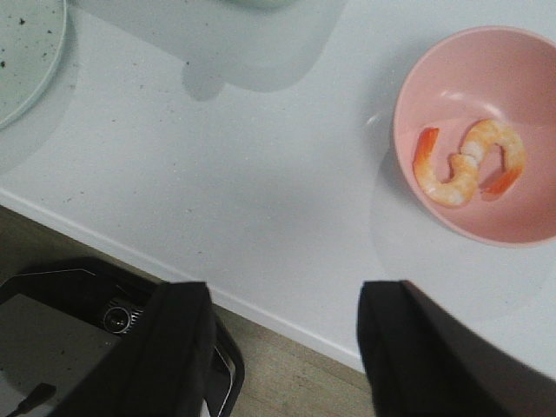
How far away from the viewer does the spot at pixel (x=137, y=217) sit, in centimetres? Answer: It's 28.6 centimetres away.
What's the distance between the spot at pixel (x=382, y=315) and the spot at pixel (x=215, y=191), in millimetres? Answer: roughly 213 millimetres
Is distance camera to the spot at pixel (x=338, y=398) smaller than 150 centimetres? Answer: Yep
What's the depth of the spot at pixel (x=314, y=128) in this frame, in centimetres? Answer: Around 30.6 centimetres.
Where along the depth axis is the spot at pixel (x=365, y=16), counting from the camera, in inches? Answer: Around 12.8 inches.
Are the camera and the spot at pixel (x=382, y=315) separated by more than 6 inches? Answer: Nope
